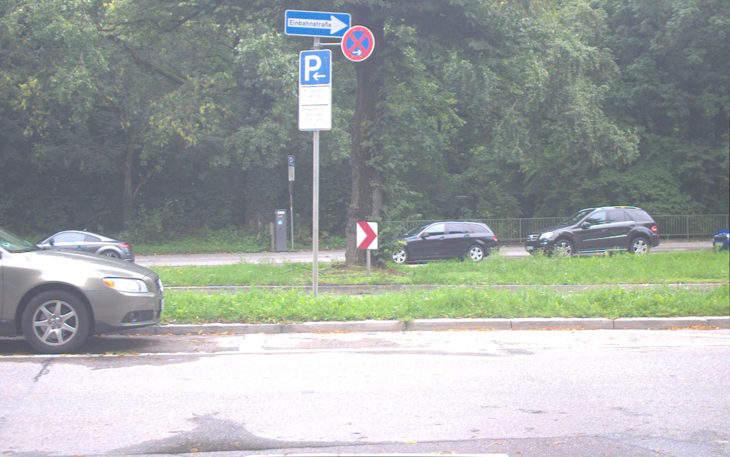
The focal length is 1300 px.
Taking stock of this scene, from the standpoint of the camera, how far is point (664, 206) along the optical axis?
55.9 m

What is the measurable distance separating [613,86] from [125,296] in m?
46.0

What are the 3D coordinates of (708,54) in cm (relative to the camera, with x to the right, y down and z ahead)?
(1408, -685, 5304)

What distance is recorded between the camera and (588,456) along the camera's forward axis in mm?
7971

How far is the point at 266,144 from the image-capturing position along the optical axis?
47792 mm

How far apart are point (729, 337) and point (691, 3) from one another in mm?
42738

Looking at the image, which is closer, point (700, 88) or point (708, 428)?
point (708, 428)

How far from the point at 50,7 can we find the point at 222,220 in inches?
468

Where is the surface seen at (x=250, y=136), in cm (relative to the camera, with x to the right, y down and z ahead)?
(-425, -327, 4925)

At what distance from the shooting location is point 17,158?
50.4 meters

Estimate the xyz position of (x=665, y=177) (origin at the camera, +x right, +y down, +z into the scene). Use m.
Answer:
(13.13, -2.00, 56.51)

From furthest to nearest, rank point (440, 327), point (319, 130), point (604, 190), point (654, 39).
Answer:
point (654, 39) > point (604, 190) > point (319, 130) > point (440, 327)

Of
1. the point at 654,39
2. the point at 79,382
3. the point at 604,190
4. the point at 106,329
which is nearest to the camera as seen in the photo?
the point at 79,382

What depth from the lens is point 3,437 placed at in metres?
8.70

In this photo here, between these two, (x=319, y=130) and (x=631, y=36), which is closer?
(x=319, y=130)

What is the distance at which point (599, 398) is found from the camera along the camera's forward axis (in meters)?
10.3

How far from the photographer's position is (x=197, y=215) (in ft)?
174

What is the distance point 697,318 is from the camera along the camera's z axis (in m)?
15.2

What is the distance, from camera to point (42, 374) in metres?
12.0

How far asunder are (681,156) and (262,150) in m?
19.8

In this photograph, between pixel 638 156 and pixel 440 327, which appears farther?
pixel 638 156

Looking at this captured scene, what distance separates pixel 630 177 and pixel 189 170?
19153 millimetres

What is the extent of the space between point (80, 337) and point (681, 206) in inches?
1825
